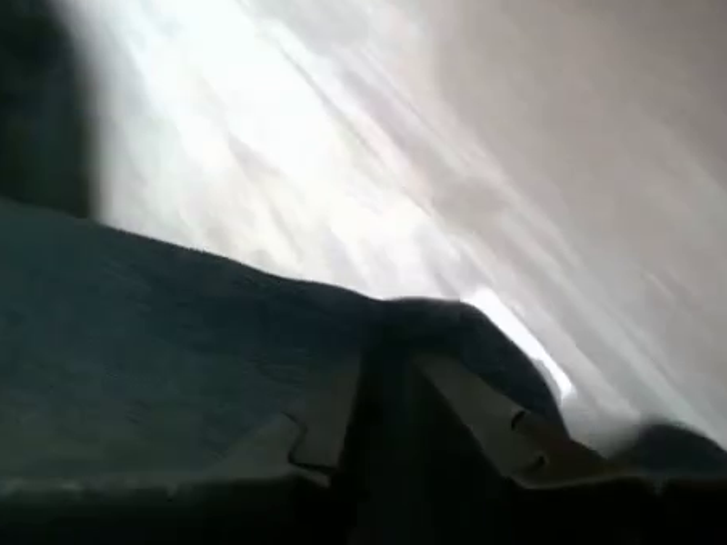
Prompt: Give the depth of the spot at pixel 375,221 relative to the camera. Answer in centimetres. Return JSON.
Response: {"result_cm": 16.1}

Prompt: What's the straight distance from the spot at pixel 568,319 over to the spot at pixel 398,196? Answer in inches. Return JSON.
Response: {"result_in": 2.4}

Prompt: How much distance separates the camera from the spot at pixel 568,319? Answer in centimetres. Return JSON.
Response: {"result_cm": 13.9}

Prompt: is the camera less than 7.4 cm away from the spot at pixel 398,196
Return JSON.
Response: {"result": false}

